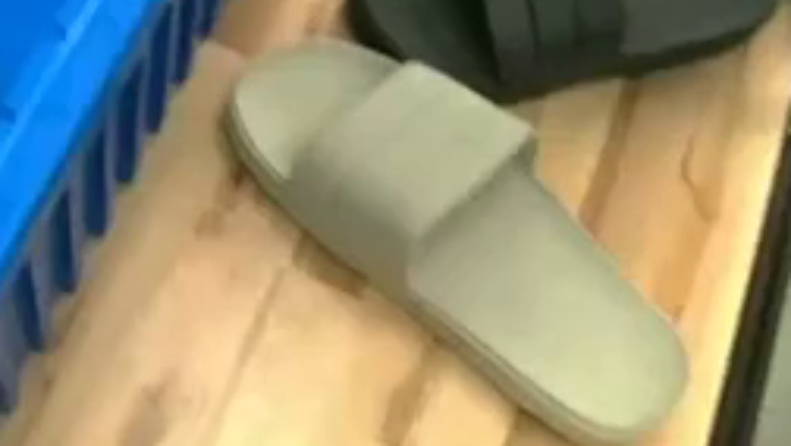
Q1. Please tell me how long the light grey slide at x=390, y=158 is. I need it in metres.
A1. The longest side of the light grey slide at x=390, y=158 is approximately 0.253 metres.

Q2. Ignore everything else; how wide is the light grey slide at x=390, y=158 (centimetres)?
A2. To fit around the light grey slide at x=390, y=158, the fingers should spread 9.7 centimetres.

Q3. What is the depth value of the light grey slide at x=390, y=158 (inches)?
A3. In this image, the depth of the light grey slide at x=390, y=158 is roughly 17.9 inches.

